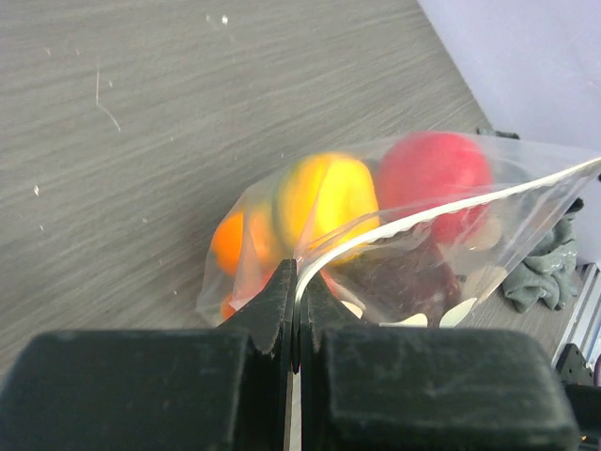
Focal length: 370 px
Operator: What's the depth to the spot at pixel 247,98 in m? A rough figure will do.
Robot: 0.38 metres
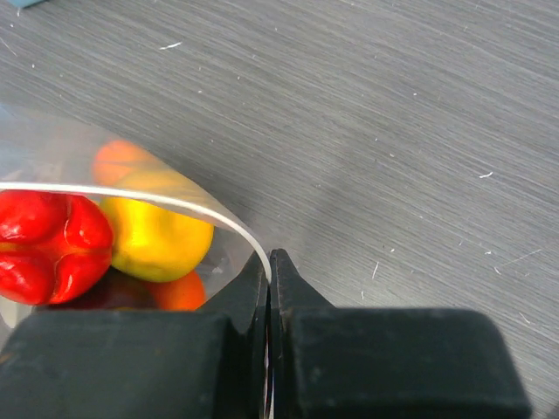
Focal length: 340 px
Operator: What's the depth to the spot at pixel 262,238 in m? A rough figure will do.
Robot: 0.34 metres
